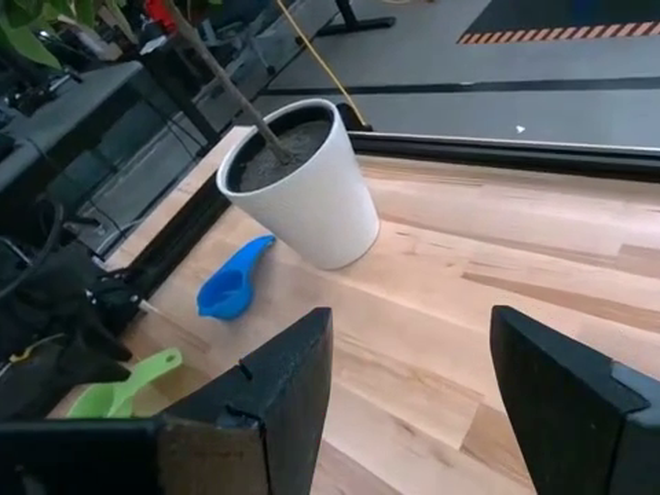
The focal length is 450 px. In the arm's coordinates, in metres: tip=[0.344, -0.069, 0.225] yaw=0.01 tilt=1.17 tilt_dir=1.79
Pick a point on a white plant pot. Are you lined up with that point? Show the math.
White plant pot: at (315, 206)
Spot straight below the gripper: below the image
Offset right in the image ≈ -0.135 m
Offset up in the image ≈ 0.246 m
Image right, in the arm's axes = (cos(yaw), sin(yaw)) = (cos(0.01), sin(0.01)) = (1.000, 0.010)
Image up, in the arm's axes = (-sin(yaw), cos(yaw)) = (-0.010, 1.000)
Move = offset right × image right + offset up × image up = -0.135 × (1.000, 0.010) + 0.246 × (-0.010, 1.000) = (-0.137, 0.245) m
Target = tip + move = (0.344, -0.069) + (-0.137, 0.245) = (0.207, 0.176) m
Length of the move = √((-0.137)² + 0.245²) = 0.281 m
Lined up (within 0.02 m)? 0.281 ≥ 0.02, so no
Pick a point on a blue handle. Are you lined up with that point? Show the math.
Blue handle: at (226, 289)
Spot straight below the gripper: below the image
Offset right in the image ≈ -0.299 m
Offset up in the image ≈ 0.259 m
Image right, in the arm's axes = (cos(yaw), sin(yaw)) = (cos(0.01), sin(0.01)) = (1.000, 0.010)
Image up, in the arm's axes = (-sin(yaw), cos(yaw)) = (-0.010, 1.000)
Move = offset right × image right + offset up × image up = -0.299 × (1.000, 0.010) + 0.259 × (-0.010, 1.000) = (-0.302, 0.256) m
Target = tip + move = (0.344, -0.069) + (-0.302, 0.256) = (0.042, 0.187) m
Length of the move = √((-0.302)² + 0.256²) = 0.396 m
Lined up (within 0.02 m)? 0.396 ≥ 0.02, so no
